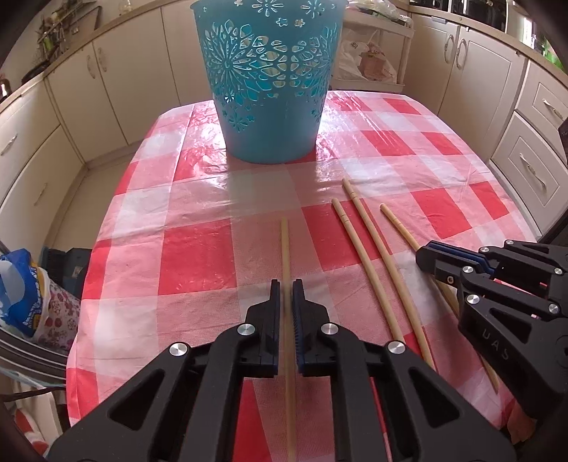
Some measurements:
<question>Estimate the distance from the camera to the blue cut-out basket near [271, 82]. [cm] Just the number.</question>
<answer>12.9</answer>
<question>How far does the camera sit from the point at [136, 187] (cm)? Just the number.</question>
<answer>18.4</answer>
<question>If I drew a straight line from the point at [115, 240] to the blue cut-out basket near [271, 82], how long would it be (cm)? Just the number.</question>
<answer>17.7</answer>
<question>Is the point at [373, 373] nearer the camera than the point at [398, 61], or is it the reverse?</question>
<answer>point at [373, 373]</answer>
<question>Guess how far the point at [306, 90] is from the lens. [cm] Just the number.</question>
<answer>14.2</answer>
<question>Quick one: depth of the point at [115, 240] (cm)? Just the number.</question>
<answer>14.7</answer>
